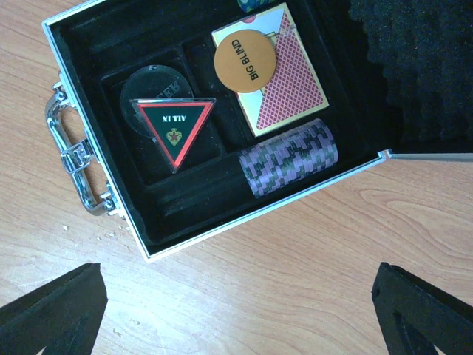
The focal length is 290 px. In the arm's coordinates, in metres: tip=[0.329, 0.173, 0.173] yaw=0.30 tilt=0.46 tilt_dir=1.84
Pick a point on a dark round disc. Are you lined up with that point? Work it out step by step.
Dark round disc: pixel (155, 81)
Where the gripper would land: (238, 222)
Gap right in the image ≈ -0.070 m
Gap up in the image ≈ 0.114 m
Image right, in the arm's axes = (cos(yaw), sin(yaw)) = (cos(0.30), sin(0.30)) = (0.955, 0.296)
Image up, in the arm's axes = (-sin(yaw), cos(yaw)) = (-0.296, 0.955)
Move = gap right × image right + gap up × image up = -0.070 × (0.955, 0.296) + 0.114 × (-0.296, 0.955) = (-0.101, 0.088) m
New position = tip + move = (0.329, 0.173) + (-0.101, 0.088) = (0.228, 0.261) m
Length of the move = √((-0.101)² + 0.088²) = 0.134 m
Lined up (within 0.02 m)? 0.134 ≥ 0.02, so no
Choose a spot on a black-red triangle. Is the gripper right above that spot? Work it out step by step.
Black-red triangle: pixel (176, 122)
Where the gripper would land: (238, 222)
Gap right in the image ≈ -0.051 m
Gap up in the image ≈ 0.080 m
Image right, in the arm's axes = (cos(yaw), sin(yaw)) = (cos(0.30), sin(0.30)) = (0.955, 0.296)
Image up, in the arm's axes = (-sin(yaw), cos(yaw)) = (-0.296, 0.955)
Move = gap right × image right + gap up × image up = -0.051 × (0.955, 0.296) + 0.080 × (-0.296, 0.955) = (-0.072, 0.061) m
New position = tip + move = (0.329, 0.173) + (-0.072, 0.061) = (0.257, 0.234) m
Length of the move = √((-0.072)² + 0.061²) = 0.094 m
Lined up (within 0.02 m)? 0.094 ≥ 0.02, so no
